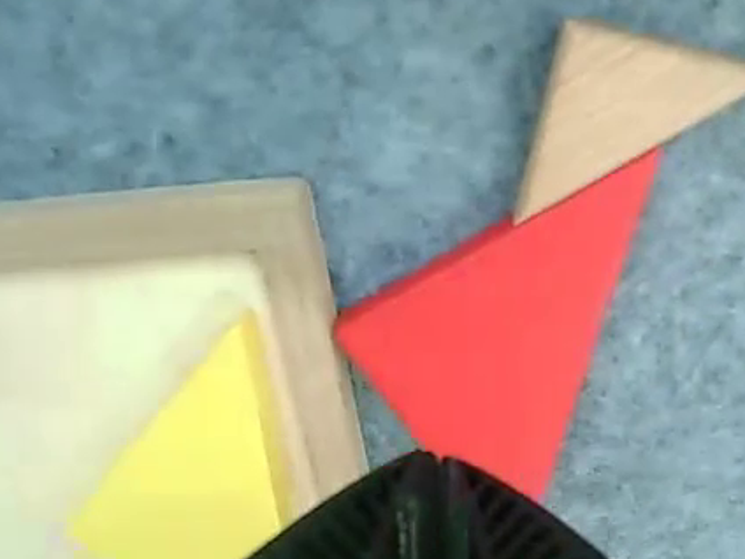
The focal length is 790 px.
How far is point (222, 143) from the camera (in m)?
0.143
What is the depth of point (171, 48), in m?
0.135
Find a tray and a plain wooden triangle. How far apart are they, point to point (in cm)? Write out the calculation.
Tray: at (304, 264), depth ≈ 14.4 cm
Plain wooden triangle: at (624, 101), depth ≈ 13.0 cm
Gap across the image ≈ 6.1 cm
Depth gap = 14.4 - 13.0 = 1.4 cm
Total distance = √(gap across the image² + depth gap²) = √(6.1² + 1.4²) = 6.3 cm
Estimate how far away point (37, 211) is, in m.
0.141
